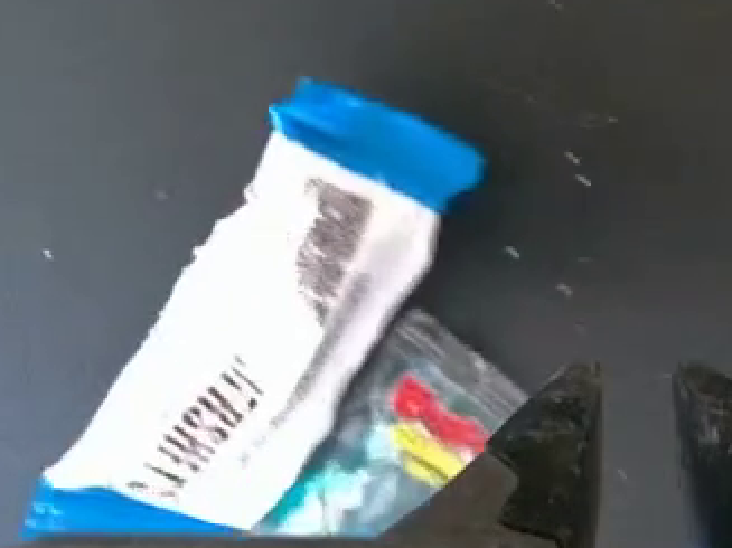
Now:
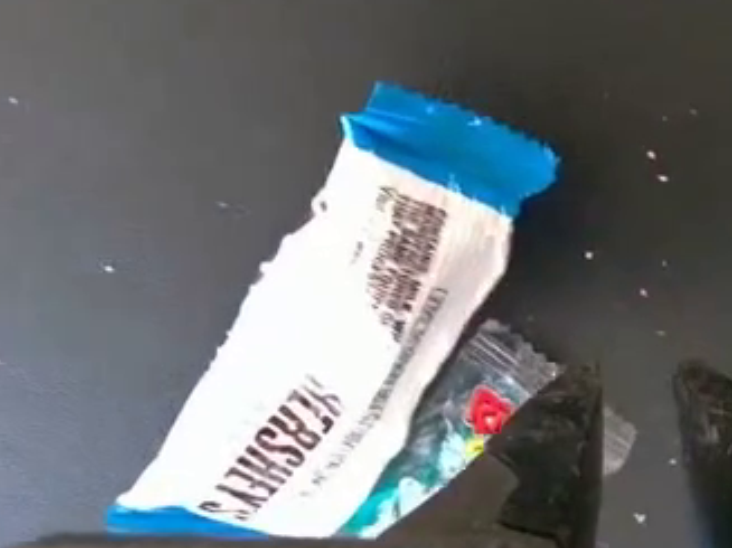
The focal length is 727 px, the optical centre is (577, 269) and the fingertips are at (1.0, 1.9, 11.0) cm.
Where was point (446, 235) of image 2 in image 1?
[371, 226]
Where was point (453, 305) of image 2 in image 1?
[378, 293]
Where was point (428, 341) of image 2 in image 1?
[354, 327]
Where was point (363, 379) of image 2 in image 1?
[290, 363]
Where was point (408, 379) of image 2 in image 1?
[334, 364]
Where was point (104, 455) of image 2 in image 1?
[30, 432]
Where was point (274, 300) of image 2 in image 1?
[206, 284]
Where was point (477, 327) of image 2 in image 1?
[403, 316]
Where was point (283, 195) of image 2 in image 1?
[213, 184]
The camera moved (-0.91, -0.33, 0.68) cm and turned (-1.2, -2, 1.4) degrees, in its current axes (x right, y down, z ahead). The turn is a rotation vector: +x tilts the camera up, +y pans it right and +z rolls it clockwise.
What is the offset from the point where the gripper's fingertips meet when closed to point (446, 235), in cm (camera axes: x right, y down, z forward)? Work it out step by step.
Match in image 1: (371, 226)
Lens distortion: small
Corrected for the turn = (371, 226) rotated by (1.2, 2, -1.4) degrees = (397, 216)
Parallax in x = 397 - 446 = -49 px
Pixels from centre = 397 - 577 = -180 px
Depth = (focal length * move right - pixels from centre * move ahead) / parallax = (727 * (-0.91) - (-180) * 0.68) / (-49) = (-661.57 - (-122.4)) / (-49) = -539.17 / (-49) = 11.0 cm
Right of the camera = (x - centre x) * depth / focal length = (446 - 577) * 11.0 / 727 = -2.0 cm
Down from the camera = (y - centre y) * depth / focal length = (235 - 269) * 11.0 / 727 = -0.5 cm
From the fingertips = (right, down, depth) - fingertips = (-2.0, -0.5, 11.0) - (1.0, 1.9, 11.0) = (-3.0, -2.4, 0.0) cm
Between the fingers? no
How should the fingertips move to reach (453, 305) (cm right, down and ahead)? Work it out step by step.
Match in image 1: (378, 293)
Lens distortion: small
Corrected for the turn = (378, 293) rotated by (1.2, 2, -1.4) degrees = (406, 282)
Parallax in x = 406 - 453 = -47 px
Pixels from centre = 406 - 577 = -171 px
Depth = (focal length * move right - pixels from centre * move ahead) / parallax = (727 * (-0.91) - (-171) * 0.68) / (-47) = (-661.57 - (-116.28)) / (-47) = -545.29 / (-47) = 11.6 cm
Right of the camera = (x - centre x) * depth / focal length = (453 - 577) * 11.6 / 727 = -2.0 cm
Down from the camera = (y - centre y) * depth / focal length = (305 - 269) * 11.6 / 727 = 0.6 cm
From the fingertips = (right, down, depth) - fingertips = (-2.0, 0.6, 11.6) - (1.0, 1.9, 11.0) = (-3.0, -1.3, 0.6) cm
Between the fingers? maybe
